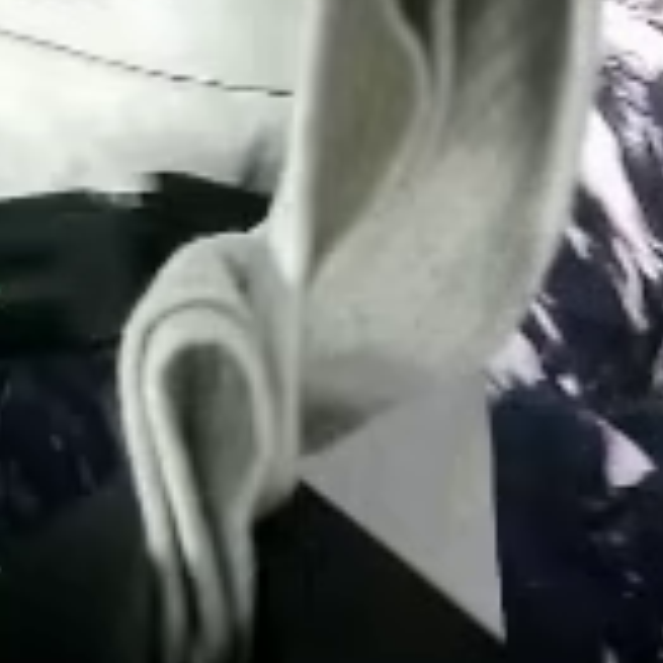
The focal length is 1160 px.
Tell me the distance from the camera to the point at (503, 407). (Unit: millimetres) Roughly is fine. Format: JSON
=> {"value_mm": 467}
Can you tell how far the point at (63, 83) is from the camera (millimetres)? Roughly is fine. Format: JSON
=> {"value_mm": 588}
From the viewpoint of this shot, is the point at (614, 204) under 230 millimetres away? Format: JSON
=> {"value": false}
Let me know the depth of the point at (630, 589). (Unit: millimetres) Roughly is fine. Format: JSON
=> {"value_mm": 443}
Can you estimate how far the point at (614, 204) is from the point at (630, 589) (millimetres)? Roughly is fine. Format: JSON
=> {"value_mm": 140}
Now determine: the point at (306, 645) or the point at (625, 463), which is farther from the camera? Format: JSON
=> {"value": "point at (625, 463)"}
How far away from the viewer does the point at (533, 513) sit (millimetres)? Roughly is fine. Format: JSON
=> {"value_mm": 463}
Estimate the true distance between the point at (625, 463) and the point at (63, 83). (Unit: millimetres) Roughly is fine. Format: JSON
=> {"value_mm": 335}
